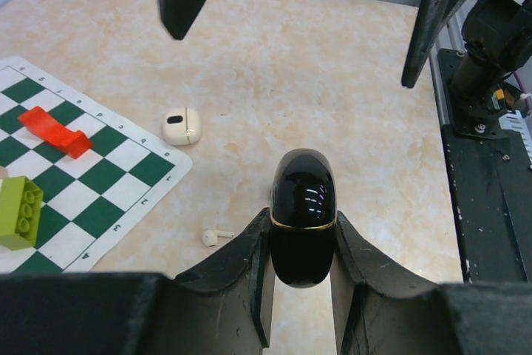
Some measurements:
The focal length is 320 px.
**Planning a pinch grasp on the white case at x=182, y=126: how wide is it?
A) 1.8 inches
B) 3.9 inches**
A)

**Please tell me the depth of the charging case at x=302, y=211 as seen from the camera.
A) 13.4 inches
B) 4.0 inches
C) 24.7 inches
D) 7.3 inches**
B)

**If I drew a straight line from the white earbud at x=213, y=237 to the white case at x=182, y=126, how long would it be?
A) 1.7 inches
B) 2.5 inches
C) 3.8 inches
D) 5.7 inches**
D)

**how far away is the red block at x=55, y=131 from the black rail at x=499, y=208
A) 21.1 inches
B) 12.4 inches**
A)

